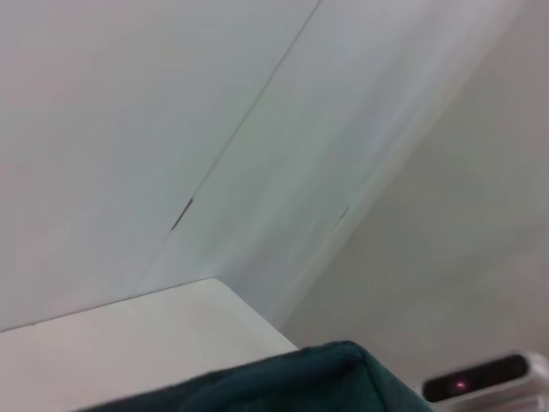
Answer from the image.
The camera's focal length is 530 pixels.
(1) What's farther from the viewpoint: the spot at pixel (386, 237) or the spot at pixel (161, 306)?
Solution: the spot at pixel (386, 237)
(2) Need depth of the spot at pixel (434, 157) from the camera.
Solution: about 1.57m
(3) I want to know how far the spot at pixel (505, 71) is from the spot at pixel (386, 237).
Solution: about 0.57m
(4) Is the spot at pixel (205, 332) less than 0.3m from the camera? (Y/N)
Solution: N
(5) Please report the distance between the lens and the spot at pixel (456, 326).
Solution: about 1.59m
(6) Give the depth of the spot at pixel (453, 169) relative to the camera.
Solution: about 1.56m
